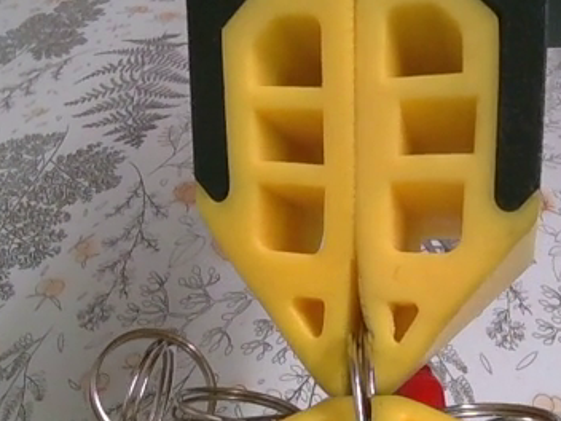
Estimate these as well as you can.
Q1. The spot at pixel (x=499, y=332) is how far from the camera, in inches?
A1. 11.1 in

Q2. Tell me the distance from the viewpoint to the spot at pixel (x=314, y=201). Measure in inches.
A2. 3.7 in

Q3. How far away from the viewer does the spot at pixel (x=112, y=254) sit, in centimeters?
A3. 35.6 cm

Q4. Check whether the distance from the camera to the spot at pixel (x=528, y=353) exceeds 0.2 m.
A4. yep

